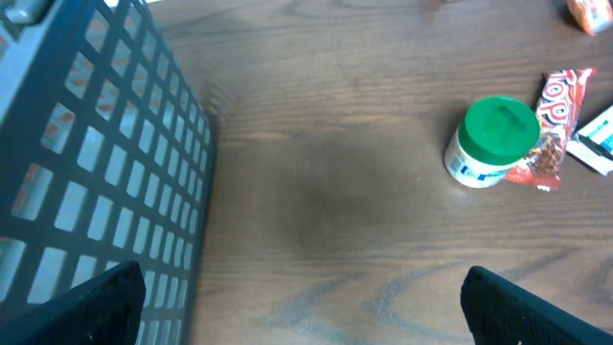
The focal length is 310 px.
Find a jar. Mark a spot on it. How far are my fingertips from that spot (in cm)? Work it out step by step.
Where the fingertips would meet: pixel (306, 283), depth ≈ 9.5 cm
Jar: pixel (496, 134), depth ≈ 28.8 cm
Ahead = object depth − fingertip depth = 28.8 − 9.5 = 19.3 cm
Right of the fingertips ≈ 17.5 cm
Down from the fingertips ≈ -7.0 cm
Distance = √(ahead² + right² + down²) = √(19.3² + 17.5² + (-7.0)²) = 27.0 cm
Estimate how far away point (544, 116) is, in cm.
35.2
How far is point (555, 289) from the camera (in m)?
0.303
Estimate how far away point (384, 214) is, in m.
0.357
